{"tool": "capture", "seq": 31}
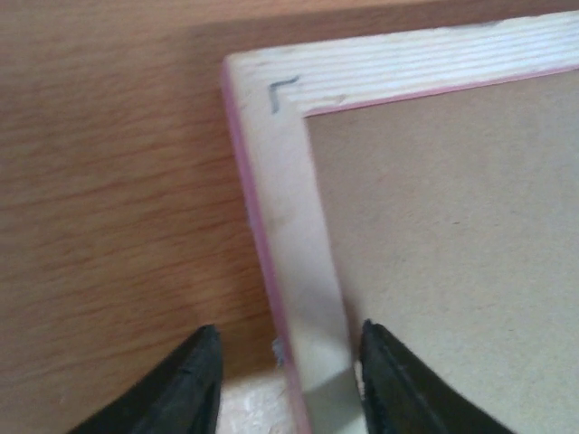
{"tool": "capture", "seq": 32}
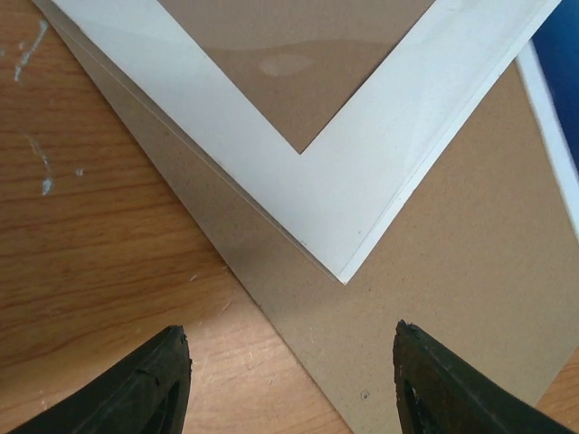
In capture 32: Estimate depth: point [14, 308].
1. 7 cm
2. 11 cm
2. 11 cm
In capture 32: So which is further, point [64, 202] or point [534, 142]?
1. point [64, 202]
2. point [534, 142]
2. point [534, 142]
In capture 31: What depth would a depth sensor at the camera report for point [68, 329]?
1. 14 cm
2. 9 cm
2. 9 cm
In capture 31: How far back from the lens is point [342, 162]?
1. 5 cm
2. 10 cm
2. 10 cm
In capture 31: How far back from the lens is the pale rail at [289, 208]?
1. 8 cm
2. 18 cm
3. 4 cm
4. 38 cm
1. 8 cm
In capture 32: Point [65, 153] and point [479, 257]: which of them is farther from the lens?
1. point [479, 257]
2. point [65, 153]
1. point [479, 257]
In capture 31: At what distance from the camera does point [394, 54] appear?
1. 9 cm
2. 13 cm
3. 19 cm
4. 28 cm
1. 9 cm
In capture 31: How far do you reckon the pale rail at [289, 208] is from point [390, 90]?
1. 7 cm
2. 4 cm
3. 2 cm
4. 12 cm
2. 4 cm
